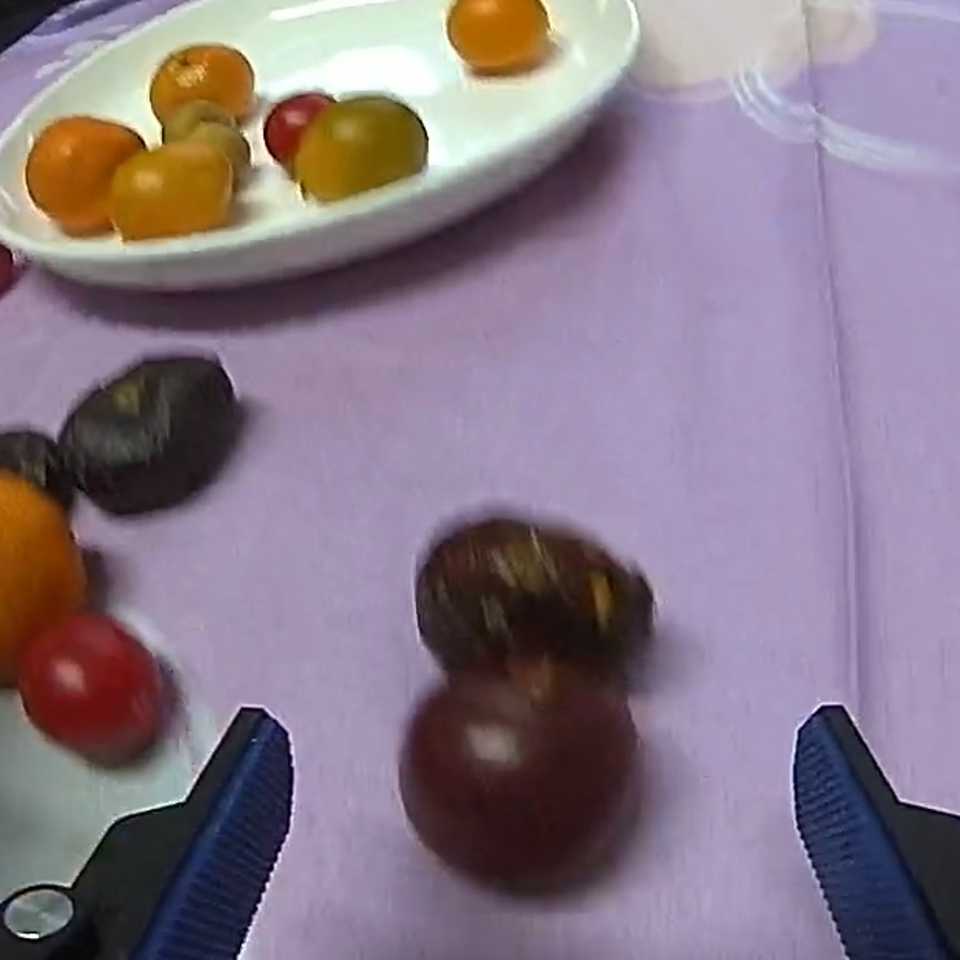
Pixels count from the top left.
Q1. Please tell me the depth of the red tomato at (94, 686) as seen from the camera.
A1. approx. 16.7 cm

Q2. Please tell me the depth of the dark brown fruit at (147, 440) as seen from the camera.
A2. approx. 21.4 cm

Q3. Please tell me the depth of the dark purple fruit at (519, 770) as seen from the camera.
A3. approx. 13.6 cm

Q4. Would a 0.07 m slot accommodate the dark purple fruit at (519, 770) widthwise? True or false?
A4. true

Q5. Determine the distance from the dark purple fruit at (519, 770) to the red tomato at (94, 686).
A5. approx. 8.8 cm

